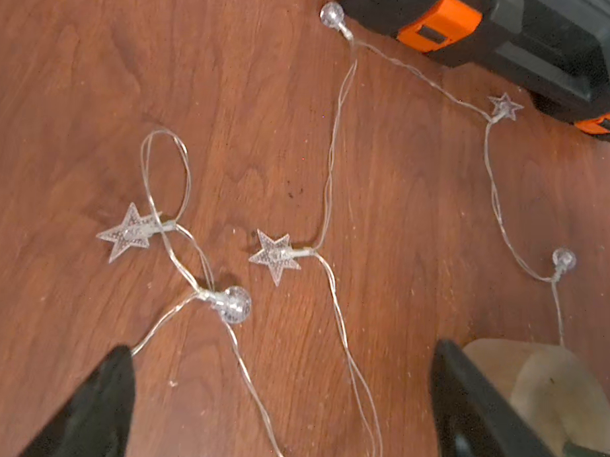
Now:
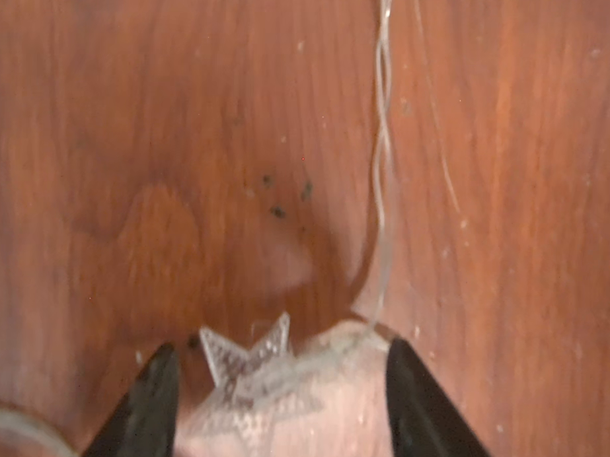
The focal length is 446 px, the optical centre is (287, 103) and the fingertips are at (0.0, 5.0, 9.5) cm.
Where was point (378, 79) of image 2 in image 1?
[329, 160]
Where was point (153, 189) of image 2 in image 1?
[252, 171]
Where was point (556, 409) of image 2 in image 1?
[388, 330]
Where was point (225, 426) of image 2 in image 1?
[265, 263]
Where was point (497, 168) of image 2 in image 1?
[367, 211]
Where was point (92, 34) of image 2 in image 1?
[245, 114]
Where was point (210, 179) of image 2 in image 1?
[270, 174]
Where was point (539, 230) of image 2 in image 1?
[382, 242]
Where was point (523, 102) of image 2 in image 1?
[378, 189]
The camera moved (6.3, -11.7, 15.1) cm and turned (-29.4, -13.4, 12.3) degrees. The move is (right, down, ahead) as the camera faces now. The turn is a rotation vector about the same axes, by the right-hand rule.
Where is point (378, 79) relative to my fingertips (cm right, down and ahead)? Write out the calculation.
In image 1: (329, 160)
Lens distortion: small
With the camera's turn undone = (329, 160) rotated by (29.4, 13.4, -12.3) degrees = (434, -106)
Disparity in y = -106 - 79 = -185 px
Pixels from centre = -106 - 103 = -209 px
Depth = (focal length · move down - pixels from centre · move ahead) / disparity = (446 · (-11.7) - (-209) · 15.1) / (-185) = (-5218.2 - (-3155.9)) / (-185) = -2062.3 / (-185) = 11.1 cm
Right of the camera = (x - centre x) · depth / focal length = (378 - 287) · 11.1 / 446 = 2.3 cm
Down from the camera = (y - centre y) · depth / focal length = (79 - 103) · 11.1 / 446 = -0.6 cm
From the fingertips = (right, down, depth) - fingertips = (2.3, -0.6, 11.1) - (0.0, 5.0, 9.5) = (2.3, -5.6, 1.6) cm
Would the fingertips close on that exact spot? no
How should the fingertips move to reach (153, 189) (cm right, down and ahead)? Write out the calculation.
In image 1: (252, 171)
Lens distortion: small
With the camera's turn undone = (252, 171) rotated by (29.4, 13.4, -12.3) degrees = (350, -71)
Disparity in y = -71 - 189 = -260 px
Pixels from centre = -71 - 103 = -174 px
Depth = (focal length · move down - pixels from centre · move ahead) / disparity = (446 · (-11.7) - (-174) · 15.1) / (-260) = (-5218.2 - (-2627.4)) / (-260) = -2590.8 / (-260) = 10.0 cm
Right of the camera = (x - centre x) · depth / focal length = (153 - 287) · 10.0 / 446 = -3.0 cm
Down from the camera = (y - centre y) · depth / focal length = (189 - 103) · 10.0 / 446 = 1.9 cm
From the fingertips = (right, down, depth) - fingertips = (-3.0, 1.9, 10.0) - (0.0, 5.0, 9.5) = (-3.0, -3.1, 0.5) cm
Would the fingertips close on that exact spot? no
